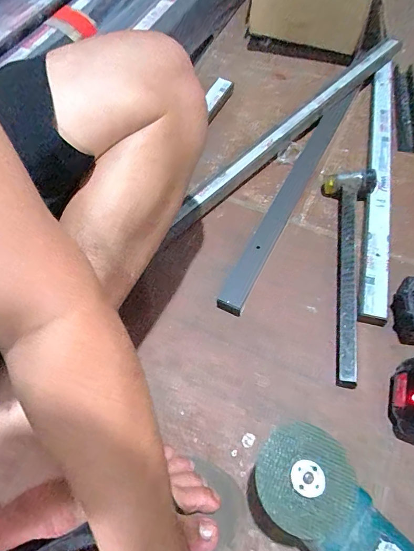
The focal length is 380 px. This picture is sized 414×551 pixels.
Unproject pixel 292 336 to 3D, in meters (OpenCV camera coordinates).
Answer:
(0.117, 0.083, 0.513)

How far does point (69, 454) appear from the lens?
26.7 cm

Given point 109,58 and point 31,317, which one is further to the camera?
point 109,58

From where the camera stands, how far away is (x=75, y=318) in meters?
0.246

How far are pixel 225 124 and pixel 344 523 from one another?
2.308 feet

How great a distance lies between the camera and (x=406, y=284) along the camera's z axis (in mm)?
493

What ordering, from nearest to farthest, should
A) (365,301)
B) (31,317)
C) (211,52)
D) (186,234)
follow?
(31,317), (365,301), (186,234), (211,52)

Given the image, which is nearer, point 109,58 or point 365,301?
point 109,58

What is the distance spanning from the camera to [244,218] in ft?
2.038

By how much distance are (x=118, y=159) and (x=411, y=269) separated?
448 millimetres

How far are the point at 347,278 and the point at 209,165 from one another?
318 mm

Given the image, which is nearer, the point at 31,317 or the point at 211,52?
the point at 31,317

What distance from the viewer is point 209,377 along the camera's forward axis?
1.585 feet

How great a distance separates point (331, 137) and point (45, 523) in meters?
0.700

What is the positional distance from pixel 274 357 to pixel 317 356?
55 millimetres

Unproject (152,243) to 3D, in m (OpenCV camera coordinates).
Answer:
(-0.058, -0.034, 0.398)

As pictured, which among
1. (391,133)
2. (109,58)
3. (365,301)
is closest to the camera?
(109,58)

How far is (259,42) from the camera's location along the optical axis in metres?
0.900

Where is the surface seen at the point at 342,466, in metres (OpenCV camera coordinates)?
(0.125, 0.176, 0.347)

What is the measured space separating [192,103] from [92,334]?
0.835 feet

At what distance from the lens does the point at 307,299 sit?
0.540m

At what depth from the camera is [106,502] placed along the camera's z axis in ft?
0.887

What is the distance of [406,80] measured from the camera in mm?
803
